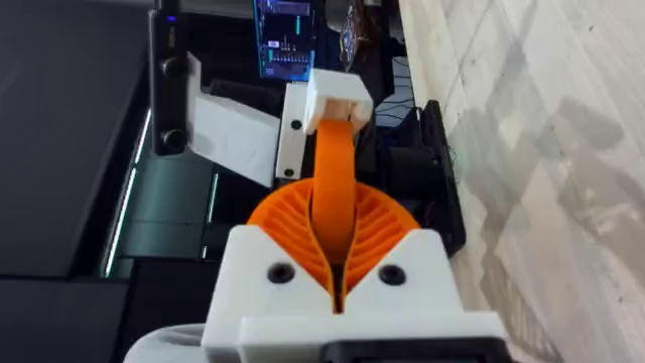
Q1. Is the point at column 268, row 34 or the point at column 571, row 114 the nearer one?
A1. point at column 571, row 114

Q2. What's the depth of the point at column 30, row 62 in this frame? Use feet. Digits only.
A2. 8.1

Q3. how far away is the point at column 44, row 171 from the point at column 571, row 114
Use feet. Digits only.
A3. 9.0

